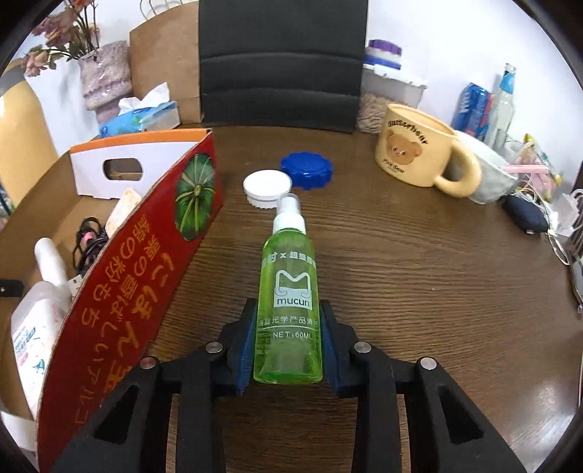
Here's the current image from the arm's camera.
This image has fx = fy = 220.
Question: If every pixel's y is replaced by the image height minus y, which side of the white lid seen at column 266, row 187 does the yellow bear mug land on, right or left?
Answer: right

Question: Camera's view: is leftward or rightward the way to push the blue lid seen at column 307, row 169 so it ends up touching the yellow bear mug?
Answer: rightward

Question: In a Cartesian frame with y pointing up over the image, would subtracting the y of the green spray bottle seen at column 287, row 276 from the y of the blue lid seen at column 307, row 169 give a positive or negative number?
Answer: positive

Question: Which side of centre, right or left, is the only one the part of the box seen at column 120, row 291 is absent from?
Answer: right

Question: Imagine walking toward the camera from a point far beyond both objects along its line of sight. Which would you reach first, the green spray bottle seen at column 287, row 276 or the blue lid seen at column 307, row 169?
Answer: the blue lid

Question: If a depth map placed the yellow bear mug at the distance where the green spray bottle seen at column 287, row 276 really is, would the mapped distance for the yellow bear mug be too low or too high?
Answer: too low

